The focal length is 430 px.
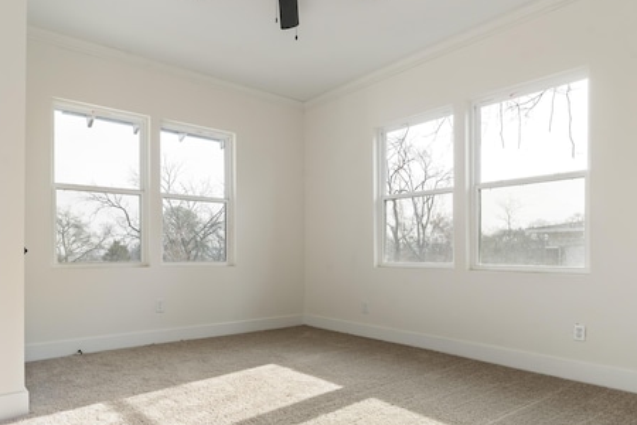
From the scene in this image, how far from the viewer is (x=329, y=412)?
2.33 metres

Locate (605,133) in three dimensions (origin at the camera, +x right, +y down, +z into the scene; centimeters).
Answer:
(191, -51, 319)

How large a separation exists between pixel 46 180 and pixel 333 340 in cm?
304

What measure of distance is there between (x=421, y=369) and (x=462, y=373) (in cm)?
29

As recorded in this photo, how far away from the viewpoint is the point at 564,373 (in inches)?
125

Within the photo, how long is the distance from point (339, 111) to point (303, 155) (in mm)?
713

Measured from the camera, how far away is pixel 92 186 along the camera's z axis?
3688 mm

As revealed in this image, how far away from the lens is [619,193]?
3093mm

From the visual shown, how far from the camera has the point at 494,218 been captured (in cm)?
377

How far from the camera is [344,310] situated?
15.6 feet

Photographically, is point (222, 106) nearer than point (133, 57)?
No

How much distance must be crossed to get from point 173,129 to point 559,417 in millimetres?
3916

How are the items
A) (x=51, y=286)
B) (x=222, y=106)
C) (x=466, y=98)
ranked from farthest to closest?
(x=222, y=106)
(x=466, y=98)
(x=51, y=286)

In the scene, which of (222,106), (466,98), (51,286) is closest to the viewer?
(51,286)

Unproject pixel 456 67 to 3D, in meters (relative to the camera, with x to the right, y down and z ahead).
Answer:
(1.18, -1.25, 4.01)

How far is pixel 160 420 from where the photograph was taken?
2119mm

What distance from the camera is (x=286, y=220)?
5.15 m

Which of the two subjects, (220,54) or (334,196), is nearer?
(220,54)

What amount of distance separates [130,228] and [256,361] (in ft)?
5.83

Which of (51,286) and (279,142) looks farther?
(279,142)

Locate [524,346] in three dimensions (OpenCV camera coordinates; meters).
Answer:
(1.56, 1.04, 3.40)

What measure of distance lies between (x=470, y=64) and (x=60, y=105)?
3565 millimetres

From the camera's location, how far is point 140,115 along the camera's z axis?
4.02 m
